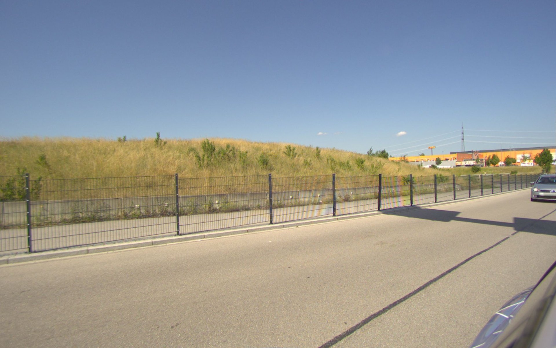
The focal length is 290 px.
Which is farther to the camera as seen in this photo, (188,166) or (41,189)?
(188,166)

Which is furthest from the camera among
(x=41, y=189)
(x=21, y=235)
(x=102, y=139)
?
(x=102, y=139)

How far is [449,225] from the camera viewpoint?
26.5 ft

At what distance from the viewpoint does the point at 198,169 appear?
16638 mm

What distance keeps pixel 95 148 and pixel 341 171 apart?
1932 cm

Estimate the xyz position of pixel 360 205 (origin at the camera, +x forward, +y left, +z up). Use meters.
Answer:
(13.52, -4.08, -1.58)

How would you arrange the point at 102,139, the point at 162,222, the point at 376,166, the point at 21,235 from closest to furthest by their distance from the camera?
the point at 21,235 → the point at 162,222 → the point at 102,139 → the point at 376,166

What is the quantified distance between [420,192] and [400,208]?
1299cm

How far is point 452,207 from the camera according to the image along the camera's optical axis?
40.1 ft

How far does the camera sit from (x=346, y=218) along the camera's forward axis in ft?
30.4

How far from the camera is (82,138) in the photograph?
1982 cm

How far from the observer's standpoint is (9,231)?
302 inches

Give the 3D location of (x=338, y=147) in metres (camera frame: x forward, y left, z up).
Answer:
(43.07, -9.67, 3.35)

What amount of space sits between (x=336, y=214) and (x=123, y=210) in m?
7.14

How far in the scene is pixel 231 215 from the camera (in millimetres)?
10624

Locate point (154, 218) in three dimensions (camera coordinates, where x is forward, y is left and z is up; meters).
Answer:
(9.85, 4.11, -1.57)

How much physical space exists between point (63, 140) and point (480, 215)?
23.8 m

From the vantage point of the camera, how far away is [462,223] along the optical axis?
858cm

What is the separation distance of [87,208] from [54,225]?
1.04 m

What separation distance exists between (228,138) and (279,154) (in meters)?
5.50

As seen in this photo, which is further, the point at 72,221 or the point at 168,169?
the point at 168,169

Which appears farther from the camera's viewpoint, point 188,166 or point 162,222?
point 188,166

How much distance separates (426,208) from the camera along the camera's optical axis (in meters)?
12.1
